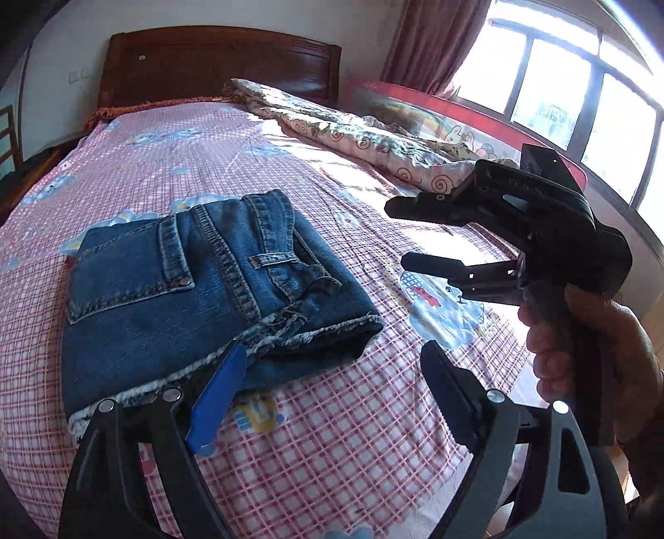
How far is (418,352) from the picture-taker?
0.787ft

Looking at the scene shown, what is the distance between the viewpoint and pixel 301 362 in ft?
0.61

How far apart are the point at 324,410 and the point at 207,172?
0.48m

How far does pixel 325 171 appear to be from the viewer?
1.903 ft

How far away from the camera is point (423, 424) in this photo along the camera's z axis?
182 millimetres

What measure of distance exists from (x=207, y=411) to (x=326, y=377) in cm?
14.0

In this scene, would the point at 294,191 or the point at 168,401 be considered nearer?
the point at 168,401

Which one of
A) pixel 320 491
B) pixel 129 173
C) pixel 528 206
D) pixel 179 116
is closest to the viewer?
pixel 528 206

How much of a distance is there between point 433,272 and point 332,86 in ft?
6.99

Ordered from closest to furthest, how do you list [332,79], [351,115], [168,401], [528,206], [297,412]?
[168,401] → [528,206] → [297,412] → [351,115] → [332,79]

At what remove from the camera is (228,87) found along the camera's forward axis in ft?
3.46

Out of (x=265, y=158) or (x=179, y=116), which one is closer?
(x=265, y=158)

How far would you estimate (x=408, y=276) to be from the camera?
1.089 ft

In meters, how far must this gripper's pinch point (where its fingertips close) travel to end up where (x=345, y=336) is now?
0.07

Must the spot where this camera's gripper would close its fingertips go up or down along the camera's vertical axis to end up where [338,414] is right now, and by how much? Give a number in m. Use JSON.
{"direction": "down", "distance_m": 0.070}

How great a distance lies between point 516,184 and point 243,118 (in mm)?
1085

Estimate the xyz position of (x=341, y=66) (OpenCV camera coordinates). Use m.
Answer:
(0.088, -1.806, 1.620)

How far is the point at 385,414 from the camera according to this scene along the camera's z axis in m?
0.18

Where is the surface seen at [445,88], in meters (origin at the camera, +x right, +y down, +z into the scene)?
(0.896, -1.484, 1.439)

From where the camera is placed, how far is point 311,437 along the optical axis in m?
0.16

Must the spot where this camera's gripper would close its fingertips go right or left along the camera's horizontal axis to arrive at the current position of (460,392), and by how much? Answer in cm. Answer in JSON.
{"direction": "right", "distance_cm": 4.4}

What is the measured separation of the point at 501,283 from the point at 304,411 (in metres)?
0.18

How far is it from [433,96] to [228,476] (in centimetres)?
169.4

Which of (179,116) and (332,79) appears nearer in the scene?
(179,116)

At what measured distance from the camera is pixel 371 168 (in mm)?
660

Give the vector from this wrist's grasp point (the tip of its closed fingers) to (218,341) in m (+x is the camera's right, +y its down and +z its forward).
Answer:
(-0.077, 0.009, 0.029)

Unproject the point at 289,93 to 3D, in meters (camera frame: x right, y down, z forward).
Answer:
(-0.312, -1.395, 1.534)
